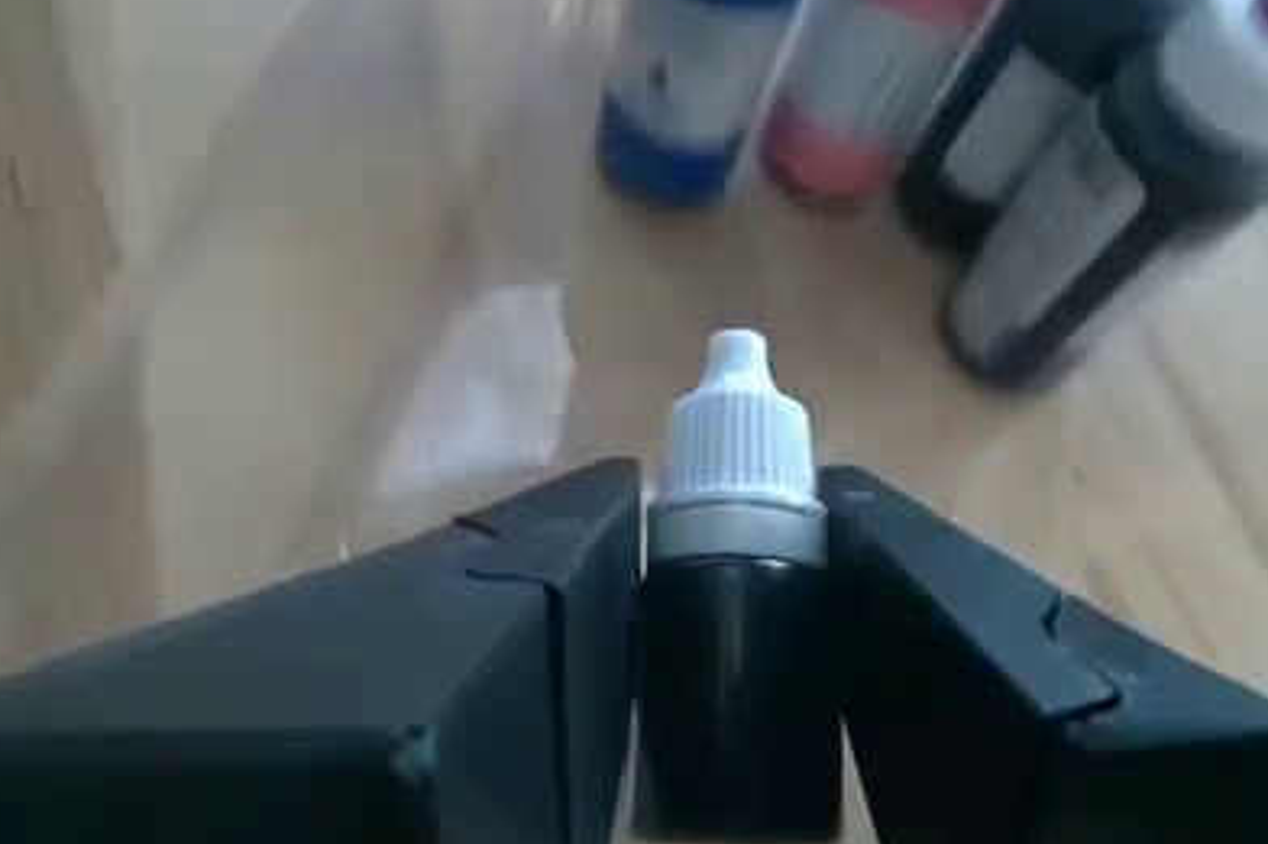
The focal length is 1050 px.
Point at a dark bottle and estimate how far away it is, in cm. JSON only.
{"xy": [739, 748], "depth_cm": 8.5}
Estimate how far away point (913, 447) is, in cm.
22.6
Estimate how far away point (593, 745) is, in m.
0.07
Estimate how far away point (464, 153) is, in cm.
24.4
